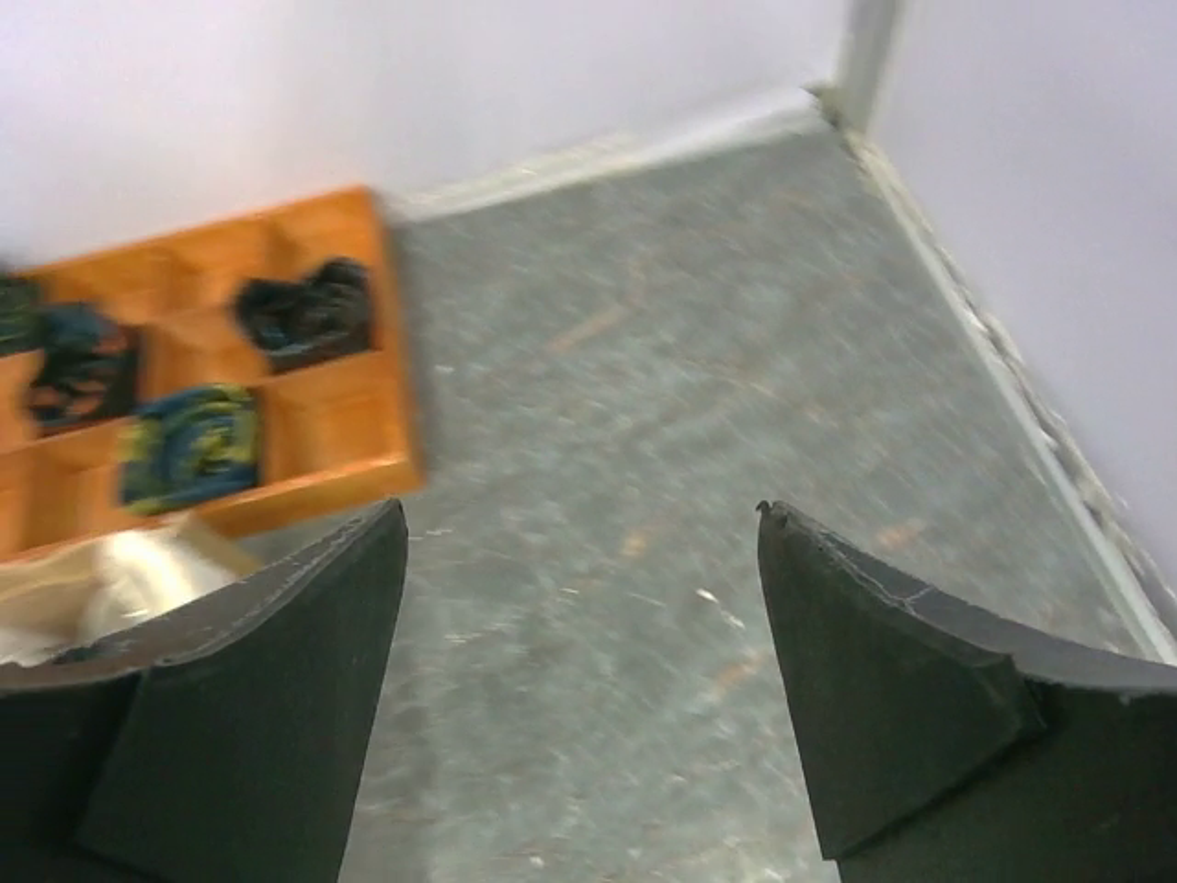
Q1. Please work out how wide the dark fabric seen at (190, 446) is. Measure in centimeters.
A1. 8.9 centimeters.

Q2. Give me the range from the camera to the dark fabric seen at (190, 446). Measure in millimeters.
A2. 485 millimeters.

